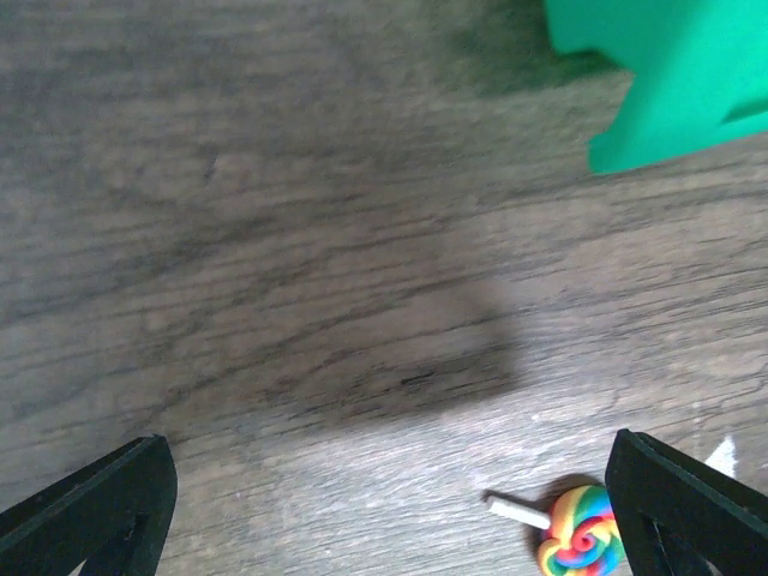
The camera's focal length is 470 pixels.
the rainbow lollipop side relative to gripper (left/right) - right
up-down alignment to the rainbow lollipop, tool frame - 36mm down
fingers to the rainbow lollipop forward along the approach axis - 10mm
